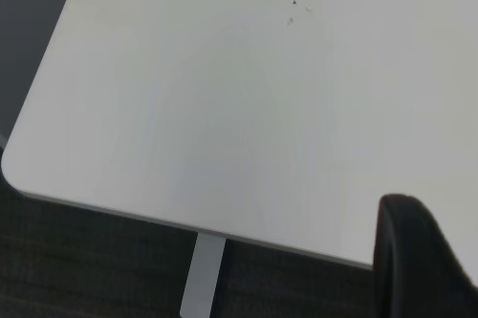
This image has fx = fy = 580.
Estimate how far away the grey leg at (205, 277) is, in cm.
124.0
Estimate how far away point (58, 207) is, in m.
1.374
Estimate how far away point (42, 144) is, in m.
0.507
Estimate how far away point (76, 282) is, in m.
1.300
